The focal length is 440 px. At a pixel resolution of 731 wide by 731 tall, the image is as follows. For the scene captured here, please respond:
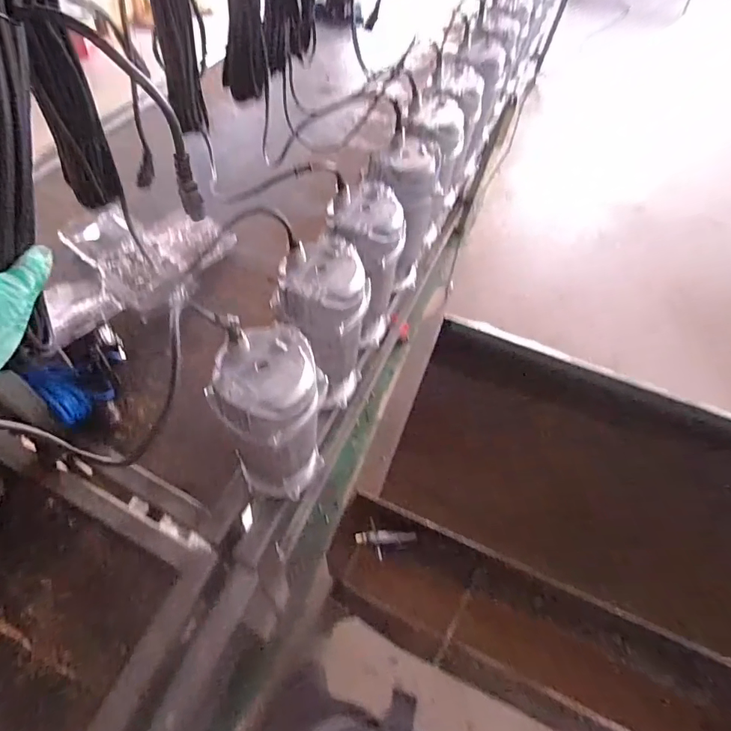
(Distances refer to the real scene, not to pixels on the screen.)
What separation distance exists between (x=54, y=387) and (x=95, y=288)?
29.4cm

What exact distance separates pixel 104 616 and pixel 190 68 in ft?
2.618

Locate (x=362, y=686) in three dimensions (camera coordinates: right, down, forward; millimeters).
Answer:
(-24, 819, 1218)

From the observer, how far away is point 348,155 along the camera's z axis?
3.738 ft

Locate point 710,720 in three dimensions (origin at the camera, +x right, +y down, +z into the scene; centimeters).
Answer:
(42.3, 44.1, 65.4)

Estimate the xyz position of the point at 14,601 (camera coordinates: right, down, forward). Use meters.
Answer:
(-0.500, 0.332, 0.598)

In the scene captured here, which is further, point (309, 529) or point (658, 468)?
point (309, 529)

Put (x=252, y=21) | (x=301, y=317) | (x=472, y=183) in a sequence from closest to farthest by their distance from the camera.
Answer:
(x=301, y=317), (x=252, y=21), (x=472, y=183)

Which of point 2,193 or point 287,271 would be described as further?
point 287,271

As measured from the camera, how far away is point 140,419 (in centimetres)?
75.9

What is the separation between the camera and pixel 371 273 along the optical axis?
2.280 feet

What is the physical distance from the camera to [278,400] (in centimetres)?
49.7

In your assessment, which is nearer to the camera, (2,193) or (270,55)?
(2,193)

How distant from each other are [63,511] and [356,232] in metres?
0.624

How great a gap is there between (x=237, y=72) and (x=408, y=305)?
44.95 inches

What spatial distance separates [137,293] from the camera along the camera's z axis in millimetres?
873

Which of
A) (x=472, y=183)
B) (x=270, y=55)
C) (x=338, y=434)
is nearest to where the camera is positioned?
(x=270, y=55)

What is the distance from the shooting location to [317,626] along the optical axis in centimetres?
124.6

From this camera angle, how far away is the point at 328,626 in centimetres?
125.1

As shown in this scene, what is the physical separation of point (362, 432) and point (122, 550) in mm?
1082

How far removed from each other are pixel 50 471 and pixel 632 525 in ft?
3.606

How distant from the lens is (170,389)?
81.2 cm

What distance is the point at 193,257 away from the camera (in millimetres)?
919
